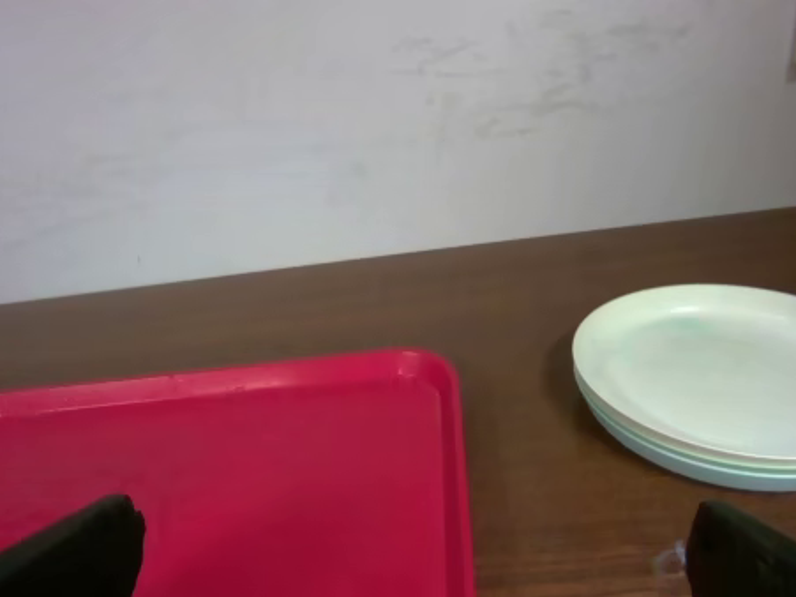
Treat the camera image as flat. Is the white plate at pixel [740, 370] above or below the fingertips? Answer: above
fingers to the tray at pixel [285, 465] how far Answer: approximately 278 mm
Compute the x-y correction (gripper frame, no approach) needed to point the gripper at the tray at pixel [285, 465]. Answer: left by 80 mm / down by 161 mm
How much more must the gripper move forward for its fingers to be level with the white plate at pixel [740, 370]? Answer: approximately 248 mm
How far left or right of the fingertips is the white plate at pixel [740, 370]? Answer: right by 210 mm
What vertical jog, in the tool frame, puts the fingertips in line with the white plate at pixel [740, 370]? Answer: down by 112 mm
